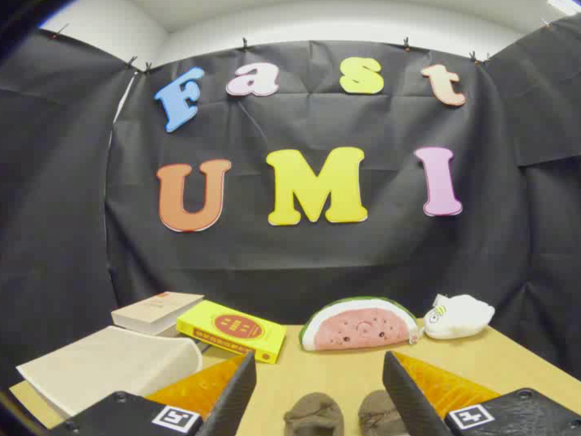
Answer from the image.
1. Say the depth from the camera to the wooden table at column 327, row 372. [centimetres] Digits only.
45.9
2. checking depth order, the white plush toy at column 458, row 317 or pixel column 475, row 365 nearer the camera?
pixel column 475, row 365
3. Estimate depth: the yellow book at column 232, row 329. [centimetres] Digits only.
58.8
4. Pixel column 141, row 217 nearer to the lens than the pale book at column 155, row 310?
no
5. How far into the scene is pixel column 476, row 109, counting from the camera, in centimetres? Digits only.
88.9
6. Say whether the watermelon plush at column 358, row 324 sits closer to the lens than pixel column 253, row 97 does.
yes
